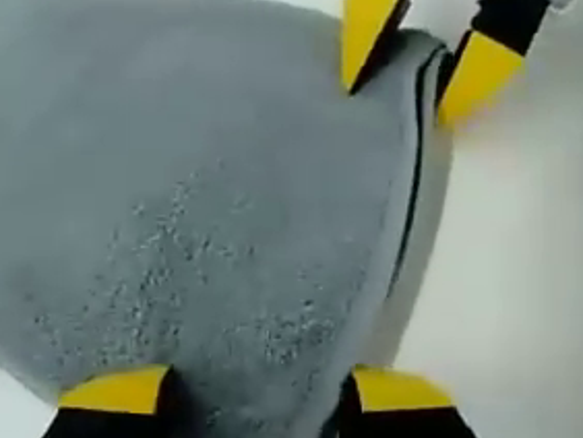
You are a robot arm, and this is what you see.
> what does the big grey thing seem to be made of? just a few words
soft fabric
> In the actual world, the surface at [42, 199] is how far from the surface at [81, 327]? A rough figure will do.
about 6 cm
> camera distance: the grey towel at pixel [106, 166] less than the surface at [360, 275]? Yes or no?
no
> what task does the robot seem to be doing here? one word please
folding
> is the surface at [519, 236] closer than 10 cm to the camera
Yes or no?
no
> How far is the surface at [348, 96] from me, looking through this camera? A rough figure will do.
about 17 cm
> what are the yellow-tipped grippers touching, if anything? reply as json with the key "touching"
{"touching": "grey cloth"}
